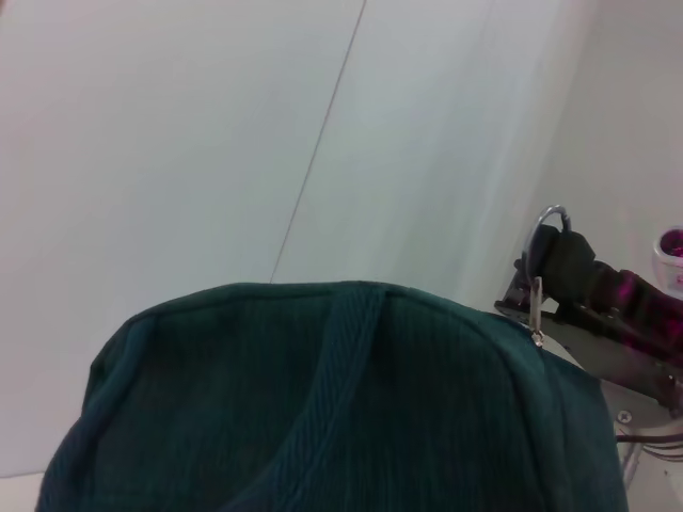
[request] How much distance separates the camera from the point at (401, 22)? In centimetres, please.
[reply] approx. 74.1 cm
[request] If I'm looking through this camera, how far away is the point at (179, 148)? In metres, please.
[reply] approx. 0.516 m
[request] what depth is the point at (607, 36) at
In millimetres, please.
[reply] approx. 1493 mm
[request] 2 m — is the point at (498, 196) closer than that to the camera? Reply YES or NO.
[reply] YES
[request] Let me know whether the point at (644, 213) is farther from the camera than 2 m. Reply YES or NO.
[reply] NO
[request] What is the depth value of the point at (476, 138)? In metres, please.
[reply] approx. 1.066 m
